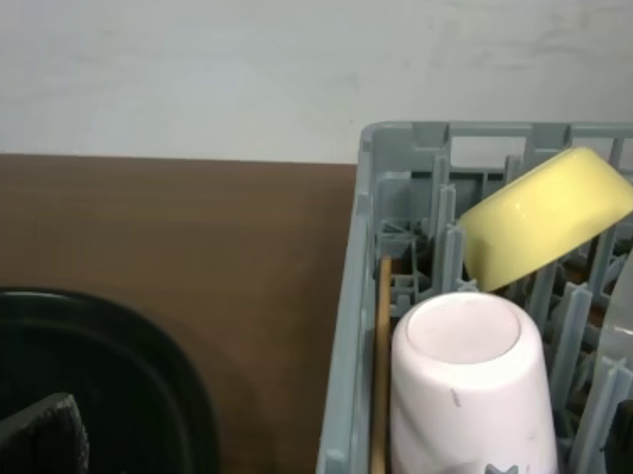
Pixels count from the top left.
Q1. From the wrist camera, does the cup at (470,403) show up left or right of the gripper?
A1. right

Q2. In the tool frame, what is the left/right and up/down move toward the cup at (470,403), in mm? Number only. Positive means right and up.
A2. (46, -71)

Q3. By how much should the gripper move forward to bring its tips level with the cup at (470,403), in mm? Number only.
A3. 83

